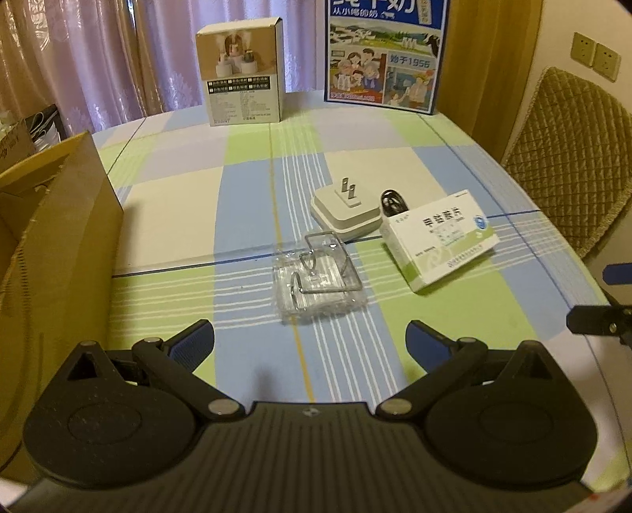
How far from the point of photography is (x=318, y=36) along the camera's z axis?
3.719 feet

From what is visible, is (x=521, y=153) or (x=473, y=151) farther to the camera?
(x=521, y=153)

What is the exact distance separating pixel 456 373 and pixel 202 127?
0.55 m

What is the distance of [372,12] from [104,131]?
626 mm

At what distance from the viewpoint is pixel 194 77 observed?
3.851 feet

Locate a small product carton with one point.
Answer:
(243, 73)

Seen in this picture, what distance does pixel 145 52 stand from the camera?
3.106 ft

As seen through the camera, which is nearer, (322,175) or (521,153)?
(322,175)

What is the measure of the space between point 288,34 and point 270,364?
4.650 ft

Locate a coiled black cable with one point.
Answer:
(391, 201)

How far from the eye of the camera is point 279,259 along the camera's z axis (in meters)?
0.28

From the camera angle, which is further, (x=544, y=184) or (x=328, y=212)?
(x=544, y=184)

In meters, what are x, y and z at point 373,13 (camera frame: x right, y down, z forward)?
(0.110, -0.426, 0.391)

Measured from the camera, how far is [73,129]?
1.06 m

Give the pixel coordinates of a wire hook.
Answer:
(318,282)

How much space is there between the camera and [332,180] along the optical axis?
37.1cm

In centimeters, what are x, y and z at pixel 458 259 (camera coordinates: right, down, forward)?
(14.0, 0.7, 25.7)

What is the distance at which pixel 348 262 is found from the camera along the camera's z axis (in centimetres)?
25.0

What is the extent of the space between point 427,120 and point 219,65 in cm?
39.7

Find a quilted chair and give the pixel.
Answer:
(569, 158)

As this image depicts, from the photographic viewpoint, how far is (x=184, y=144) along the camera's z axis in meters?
0.44

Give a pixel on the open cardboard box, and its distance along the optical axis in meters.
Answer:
(59, 221), 0.174 meters

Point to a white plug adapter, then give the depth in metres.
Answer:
(346, 209), 0.293 metres
